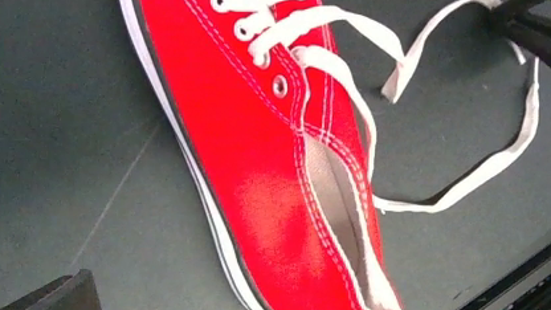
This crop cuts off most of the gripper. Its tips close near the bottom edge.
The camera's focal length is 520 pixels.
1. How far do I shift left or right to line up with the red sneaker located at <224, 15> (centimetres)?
5.0 left
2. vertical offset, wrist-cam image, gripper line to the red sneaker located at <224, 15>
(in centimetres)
1.7 up
